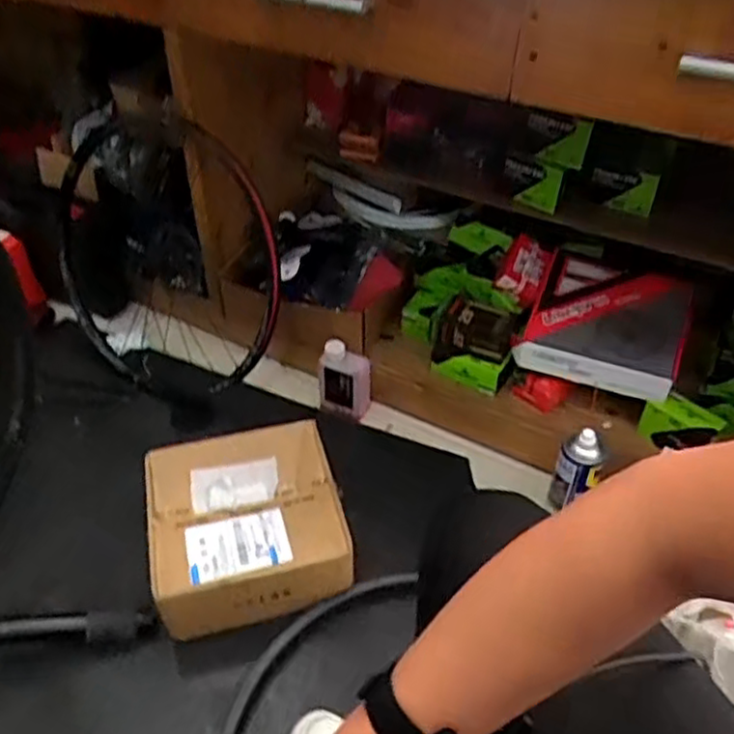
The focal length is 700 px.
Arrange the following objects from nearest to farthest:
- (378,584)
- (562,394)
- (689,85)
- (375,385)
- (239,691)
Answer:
(689,85) < (239,691) < (378,584) < (562,394) < (375,385)

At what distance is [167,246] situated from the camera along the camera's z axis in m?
1.365

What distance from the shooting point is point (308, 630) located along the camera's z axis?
100.0 cm

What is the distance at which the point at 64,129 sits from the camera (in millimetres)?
1535

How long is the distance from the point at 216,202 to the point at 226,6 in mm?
319

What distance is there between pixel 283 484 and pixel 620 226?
27.74 inches

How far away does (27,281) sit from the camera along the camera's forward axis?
1.545 metres

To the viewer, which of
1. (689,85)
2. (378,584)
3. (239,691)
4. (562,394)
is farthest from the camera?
(562,394)

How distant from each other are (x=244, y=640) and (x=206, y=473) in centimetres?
24.8

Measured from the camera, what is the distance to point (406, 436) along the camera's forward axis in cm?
135.3

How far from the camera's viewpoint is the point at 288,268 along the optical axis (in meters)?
1.290

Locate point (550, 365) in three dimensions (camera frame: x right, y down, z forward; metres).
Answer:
(0.308, -0.002, 1.186)

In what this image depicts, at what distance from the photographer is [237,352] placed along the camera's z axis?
1366 mm

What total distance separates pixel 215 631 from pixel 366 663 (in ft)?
0.720

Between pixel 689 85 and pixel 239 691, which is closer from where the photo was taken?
pixel 689 85

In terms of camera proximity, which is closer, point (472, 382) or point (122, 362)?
point (472, 382)

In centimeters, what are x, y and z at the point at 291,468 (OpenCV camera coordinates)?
(-11.8, 15.9, 109.8)

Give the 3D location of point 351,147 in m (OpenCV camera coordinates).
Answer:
(-0.030, -0.419, 1.345)

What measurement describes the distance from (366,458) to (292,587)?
341 mm

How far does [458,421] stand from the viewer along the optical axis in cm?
129.0

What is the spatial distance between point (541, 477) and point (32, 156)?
1.247 metres

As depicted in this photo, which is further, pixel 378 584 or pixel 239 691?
pixel 378 584

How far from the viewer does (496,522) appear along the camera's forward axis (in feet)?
3.951
